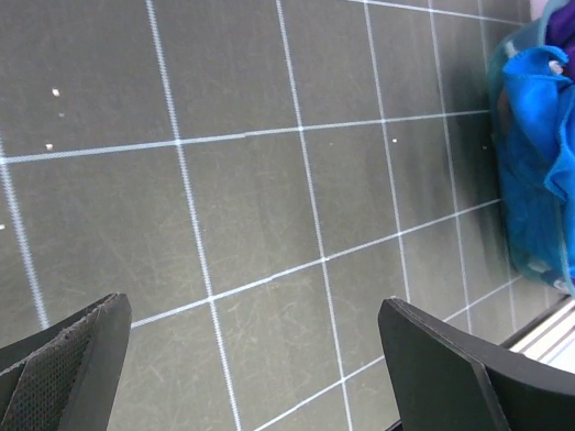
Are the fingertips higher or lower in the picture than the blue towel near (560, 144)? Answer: The fingertips are lower in the picture.
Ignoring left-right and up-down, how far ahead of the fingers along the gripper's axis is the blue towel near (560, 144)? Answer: Estimated 0.256m.
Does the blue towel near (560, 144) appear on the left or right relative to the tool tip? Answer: right
